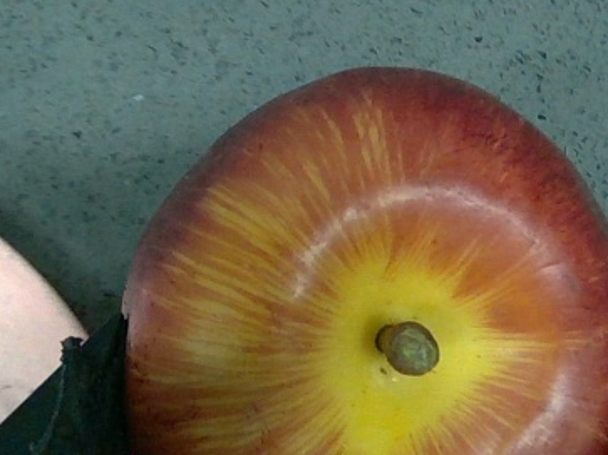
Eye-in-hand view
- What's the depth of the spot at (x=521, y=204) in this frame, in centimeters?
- 8.1 cm
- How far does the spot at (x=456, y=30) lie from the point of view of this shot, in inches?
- 9.6 in
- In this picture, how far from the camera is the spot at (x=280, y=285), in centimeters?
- 7.9 cm
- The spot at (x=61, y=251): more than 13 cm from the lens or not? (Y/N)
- Y
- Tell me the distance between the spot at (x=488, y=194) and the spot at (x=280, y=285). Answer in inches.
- 1.1 in
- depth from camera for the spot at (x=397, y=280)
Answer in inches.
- 3.1 in
